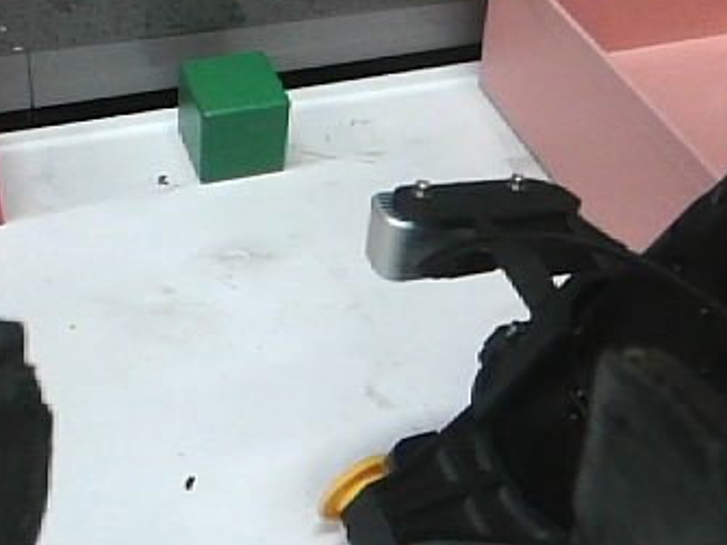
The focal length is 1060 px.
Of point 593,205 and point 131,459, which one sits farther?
point 593,205

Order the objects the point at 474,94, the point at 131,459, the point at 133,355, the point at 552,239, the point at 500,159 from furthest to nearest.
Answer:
the point at 474,94 > the point at 500,159 > the point at 133,355 > the point at 131,459 > the point at 552,239

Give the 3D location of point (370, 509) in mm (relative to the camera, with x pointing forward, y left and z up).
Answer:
(340, -2, -73)

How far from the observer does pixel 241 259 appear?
1.761 feet

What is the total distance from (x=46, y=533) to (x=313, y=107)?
0.978 feet

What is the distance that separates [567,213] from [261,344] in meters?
0.20

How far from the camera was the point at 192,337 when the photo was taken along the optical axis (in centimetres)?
49.9

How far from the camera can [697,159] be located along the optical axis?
47.5cm

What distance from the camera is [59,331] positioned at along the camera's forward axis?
0.49m

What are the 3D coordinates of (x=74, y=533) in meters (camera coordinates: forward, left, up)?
(0.426, 0.113, -0.101)

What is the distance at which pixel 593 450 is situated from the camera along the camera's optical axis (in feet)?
0.37

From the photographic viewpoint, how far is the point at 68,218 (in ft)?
1.77

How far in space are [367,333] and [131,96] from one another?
0.21 m

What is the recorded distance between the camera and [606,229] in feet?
1.83

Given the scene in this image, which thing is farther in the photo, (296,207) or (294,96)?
(294,96)

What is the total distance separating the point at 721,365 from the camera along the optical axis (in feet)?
0.93

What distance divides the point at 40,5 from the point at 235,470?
253mm

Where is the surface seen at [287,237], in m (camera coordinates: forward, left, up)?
(0.551, 0.039, 0.018)

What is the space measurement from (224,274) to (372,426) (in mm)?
111

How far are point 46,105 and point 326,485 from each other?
0.914ft

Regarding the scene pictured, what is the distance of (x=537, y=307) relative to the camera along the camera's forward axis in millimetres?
313

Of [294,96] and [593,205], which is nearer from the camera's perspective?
[593,205]

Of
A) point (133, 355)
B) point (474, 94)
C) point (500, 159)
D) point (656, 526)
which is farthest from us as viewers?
point (474, 94)
